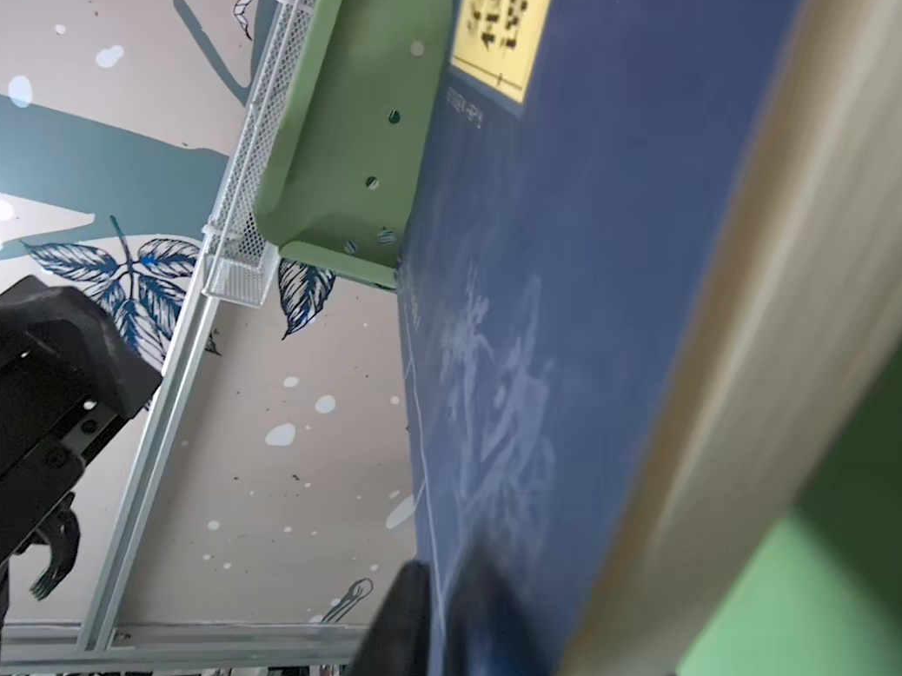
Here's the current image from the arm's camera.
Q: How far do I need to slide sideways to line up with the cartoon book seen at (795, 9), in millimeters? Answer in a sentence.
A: The lateral shift required before the jaws line up with the cartoon book seen at (795, 9) is 24 mm right.
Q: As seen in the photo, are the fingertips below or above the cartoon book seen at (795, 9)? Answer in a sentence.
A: In the photo, the fingertips are below the cartoon book seen at (795, 9).
